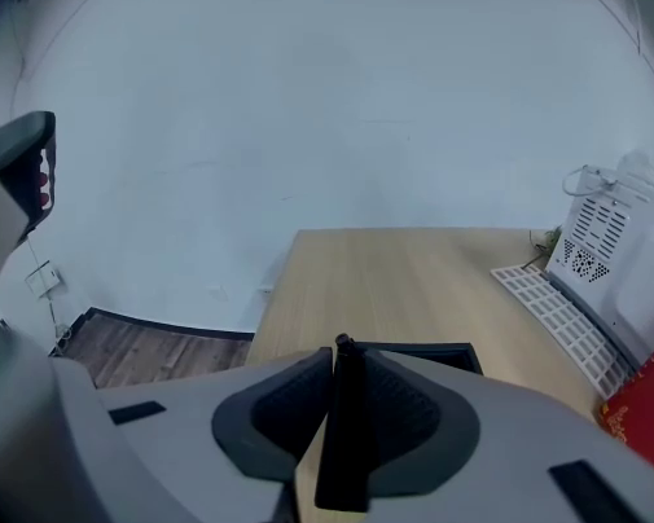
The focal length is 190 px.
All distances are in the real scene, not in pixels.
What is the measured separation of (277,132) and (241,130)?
127 mm

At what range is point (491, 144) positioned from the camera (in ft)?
1.621

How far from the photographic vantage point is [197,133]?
55.2cm

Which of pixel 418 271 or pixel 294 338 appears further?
pixel 418 271

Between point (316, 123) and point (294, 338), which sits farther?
point (316, 123)

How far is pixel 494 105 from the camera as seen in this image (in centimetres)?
41.6

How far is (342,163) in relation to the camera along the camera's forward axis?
598 millimetres

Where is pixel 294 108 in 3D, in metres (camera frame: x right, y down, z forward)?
(-0.109, -0.472, 0.508)

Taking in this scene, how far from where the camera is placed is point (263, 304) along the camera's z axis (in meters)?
0.976

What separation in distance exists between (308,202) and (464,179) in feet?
1.906

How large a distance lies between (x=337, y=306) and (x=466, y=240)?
42.6 centimetres

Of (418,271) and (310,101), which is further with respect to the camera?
(310,101)

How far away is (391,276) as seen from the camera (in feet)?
1.212

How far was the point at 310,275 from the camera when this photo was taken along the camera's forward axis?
0.393m

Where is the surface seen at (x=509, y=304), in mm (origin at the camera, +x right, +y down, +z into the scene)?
(324, 82, 263)

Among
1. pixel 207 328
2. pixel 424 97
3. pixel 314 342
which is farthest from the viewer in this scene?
pixel 207 328

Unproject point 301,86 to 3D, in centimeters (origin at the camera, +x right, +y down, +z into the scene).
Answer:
(-9.0, -52.8, 46.8)

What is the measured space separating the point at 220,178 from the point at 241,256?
13.32 inches

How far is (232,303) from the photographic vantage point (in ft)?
3.257

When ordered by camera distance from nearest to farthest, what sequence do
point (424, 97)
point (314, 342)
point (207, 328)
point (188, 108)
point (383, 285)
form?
point (314, 342) < point (383, 285) < point (424, 97) < point (188, 108) < point (207, 328)

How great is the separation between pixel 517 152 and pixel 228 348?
1.791 meters

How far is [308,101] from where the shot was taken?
1.623ft

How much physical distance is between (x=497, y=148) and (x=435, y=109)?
0.291 metres
